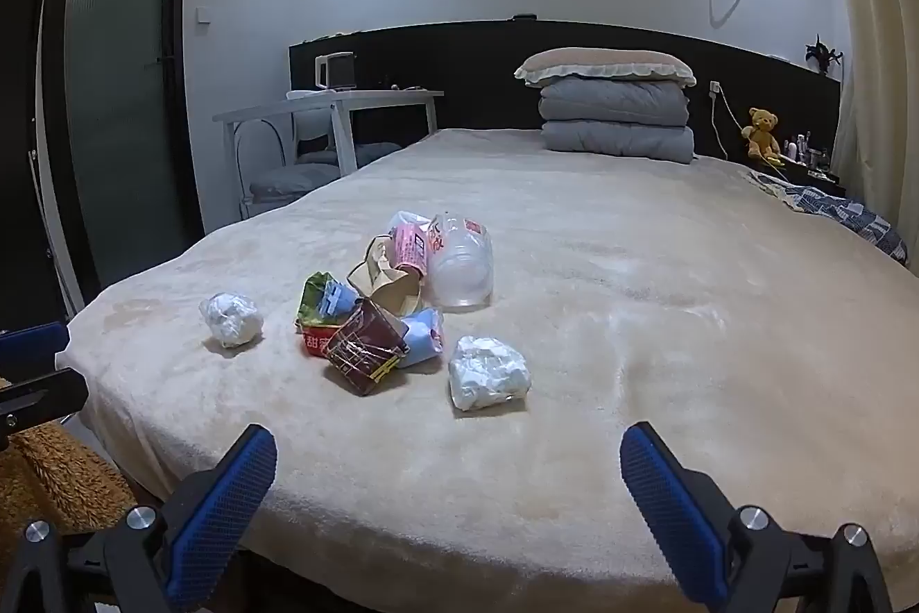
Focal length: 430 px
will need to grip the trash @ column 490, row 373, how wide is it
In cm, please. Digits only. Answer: 5
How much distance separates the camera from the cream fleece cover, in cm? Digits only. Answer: 29
